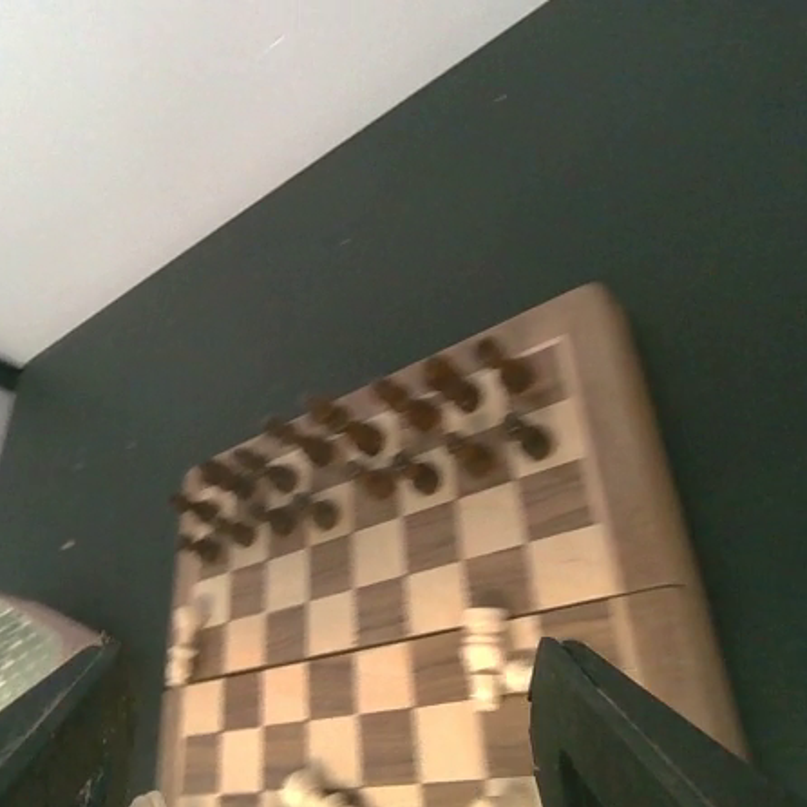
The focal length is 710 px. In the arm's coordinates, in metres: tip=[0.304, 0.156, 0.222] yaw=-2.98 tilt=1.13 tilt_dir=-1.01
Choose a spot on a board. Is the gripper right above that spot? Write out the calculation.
Board: pixel (328, 668)
Going straight down, the gripper lands at: (740, 783)
Gap right in the image ≈ -0.160 m
Gap up in the image ≈ 0.056 m
Image right, in the arm's axes = (cos(yaw), sin(yaw)) = (cos(-2.98), sin(-2.98)) = (-0.987, -0.161)
Image up, in the arm's axes = (-sin(yaw), cos(yaw)) = (0.161, -0.987)
Move = gap right · image right + gap up · image up = -0.160 · (-0.987, -0.161) + 0.056 · (0.161, -0.987) = (0.167, -0.030) m
New position = tip + move = (0.304, 0.156) + (0.167, -0.030) = (0.471, 0.126) m
Distance to move = √(0.167² + (-0.030)²) = 0.170 m
Lined up (within 0.02 m)? 0.170 ≥ 0.02, so no
